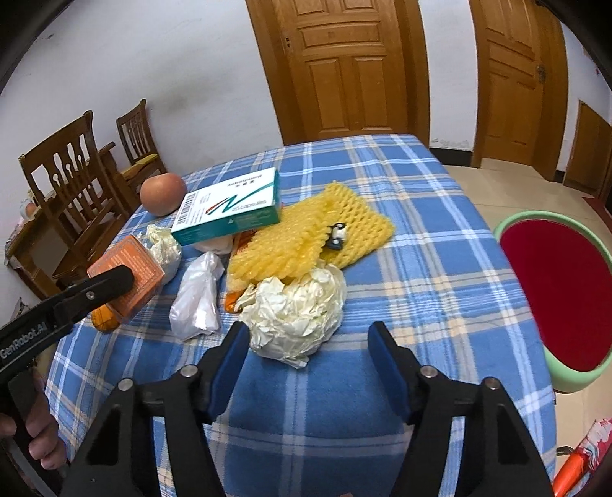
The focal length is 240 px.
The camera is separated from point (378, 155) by 0.297 m.
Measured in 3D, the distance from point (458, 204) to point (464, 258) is 0.078 m.
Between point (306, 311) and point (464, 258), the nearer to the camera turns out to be point (306, 311).
